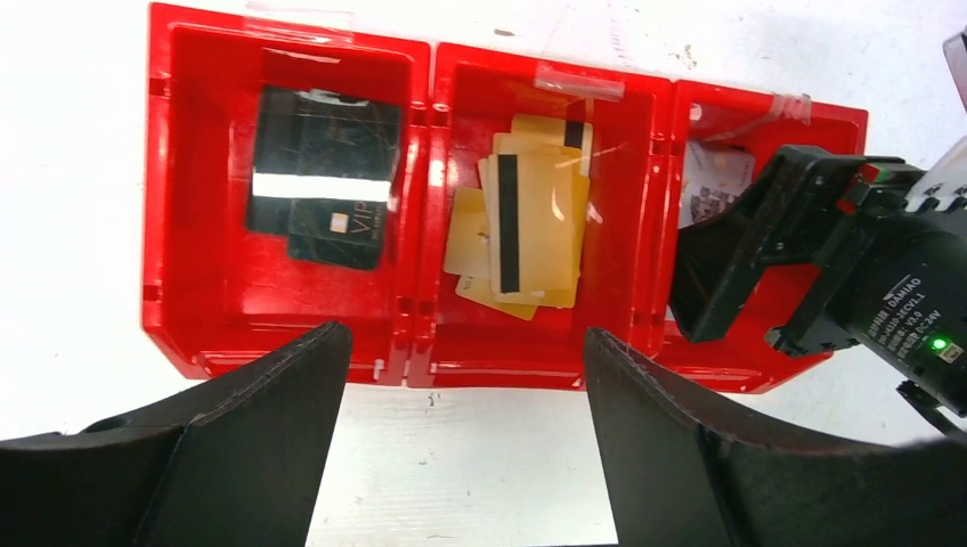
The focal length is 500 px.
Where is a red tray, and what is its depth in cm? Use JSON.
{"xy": [236, 299], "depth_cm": 29.7}
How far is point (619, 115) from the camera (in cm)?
27.3
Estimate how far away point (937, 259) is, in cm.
19.3
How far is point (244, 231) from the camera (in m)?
0.293
